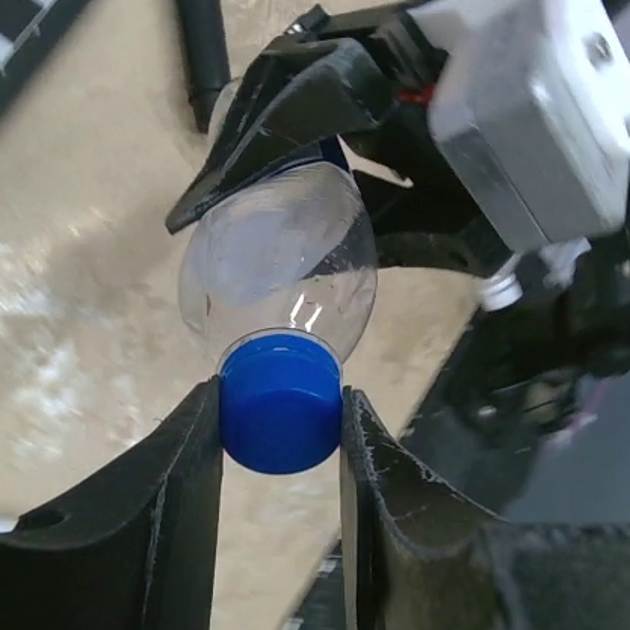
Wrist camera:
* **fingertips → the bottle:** 3.7 cm
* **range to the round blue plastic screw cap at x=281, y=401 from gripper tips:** 1.5 cm
